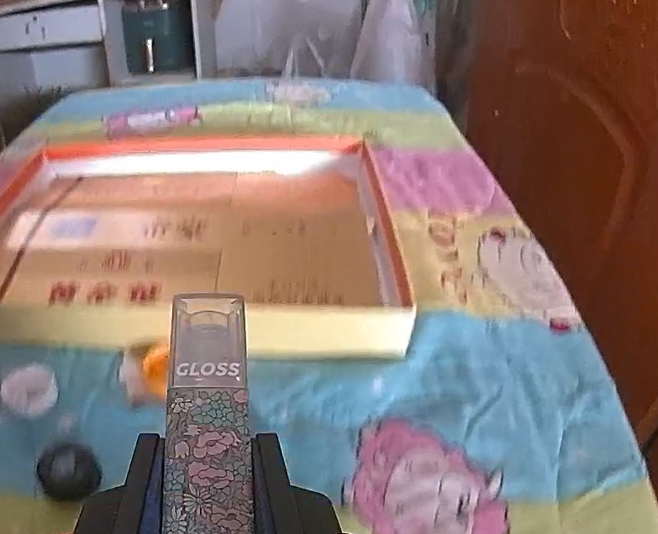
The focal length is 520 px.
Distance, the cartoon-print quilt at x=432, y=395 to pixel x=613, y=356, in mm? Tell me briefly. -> roughly 515 mm
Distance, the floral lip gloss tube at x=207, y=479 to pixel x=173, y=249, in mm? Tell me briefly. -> roughly 265 mm
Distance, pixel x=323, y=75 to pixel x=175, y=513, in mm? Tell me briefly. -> roughly 1450 mm
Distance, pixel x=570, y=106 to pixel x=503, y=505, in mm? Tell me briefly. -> roughly 706 mm
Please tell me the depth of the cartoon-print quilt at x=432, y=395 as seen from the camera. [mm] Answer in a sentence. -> It's about 265 mm away.
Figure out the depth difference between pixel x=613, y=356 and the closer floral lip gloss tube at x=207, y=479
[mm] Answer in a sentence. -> Pixel x=613, y=356 is 542 mm farther back.
